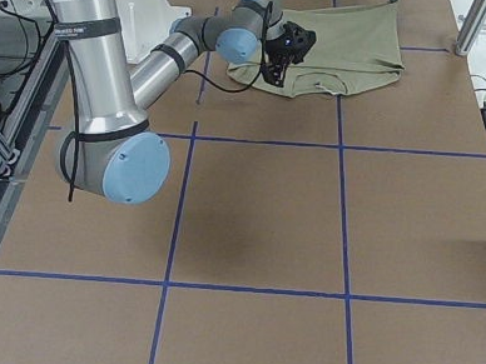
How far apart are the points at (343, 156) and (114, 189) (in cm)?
69.1
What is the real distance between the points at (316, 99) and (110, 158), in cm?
77.3
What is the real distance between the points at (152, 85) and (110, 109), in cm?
23.4
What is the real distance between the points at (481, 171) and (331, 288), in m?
0.51
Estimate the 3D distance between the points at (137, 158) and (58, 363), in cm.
52.5
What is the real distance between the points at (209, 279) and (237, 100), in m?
0.53
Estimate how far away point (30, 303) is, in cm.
99.7
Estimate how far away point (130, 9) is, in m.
1.32
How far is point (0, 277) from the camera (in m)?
1.03
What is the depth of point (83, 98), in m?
0.68
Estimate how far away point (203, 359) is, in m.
0.93
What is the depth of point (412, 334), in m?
0.96
